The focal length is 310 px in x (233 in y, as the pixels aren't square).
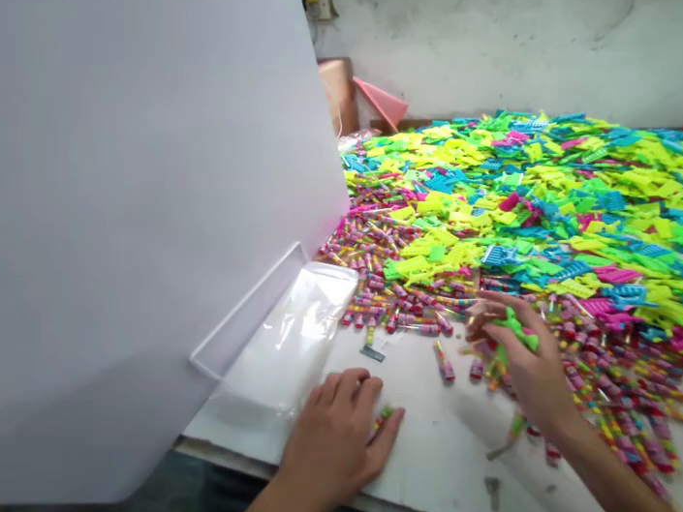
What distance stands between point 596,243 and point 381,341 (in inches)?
17.55

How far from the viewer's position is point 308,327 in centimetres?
44.2

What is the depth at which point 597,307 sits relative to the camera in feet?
1.32

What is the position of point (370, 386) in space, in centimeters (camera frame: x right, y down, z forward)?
(3.4, 17.9, 34.5)

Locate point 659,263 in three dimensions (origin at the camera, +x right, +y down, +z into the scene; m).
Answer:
(0.531, 0.021, 0.448)

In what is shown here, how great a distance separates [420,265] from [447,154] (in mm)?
503

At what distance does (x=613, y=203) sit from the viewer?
22.19 inches

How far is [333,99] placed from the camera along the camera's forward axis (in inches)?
32.45

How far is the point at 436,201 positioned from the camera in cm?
62.1

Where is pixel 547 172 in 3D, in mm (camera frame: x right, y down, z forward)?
(487, -260, 634)

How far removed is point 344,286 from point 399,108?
0.83m

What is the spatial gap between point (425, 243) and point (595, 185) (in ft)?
1.49

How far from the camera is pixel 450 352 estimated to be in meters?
0.41

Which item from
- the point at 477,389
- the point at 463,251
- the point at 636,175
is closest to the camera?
the point at 477,389

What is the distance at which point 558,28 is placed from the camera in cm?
66.8

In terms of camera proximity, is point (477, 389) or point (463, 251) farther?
point (463, 251)

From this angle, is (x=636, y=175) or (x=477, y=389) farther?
(x=636, y=175)

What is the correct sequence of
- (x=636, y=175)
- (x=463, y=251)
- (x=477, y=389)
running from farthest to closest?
(x=636, y=175) > (x=463, y=251) > (x=477, y=389)

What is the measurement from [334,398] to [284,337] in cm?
12.2

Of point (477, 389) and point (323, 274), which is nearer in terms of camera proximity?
point (477, 389)

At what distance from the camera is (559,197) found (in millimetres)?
611

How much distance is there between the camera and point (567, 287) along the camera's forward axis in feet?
1.44

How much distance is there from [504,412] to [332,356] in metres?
0.21
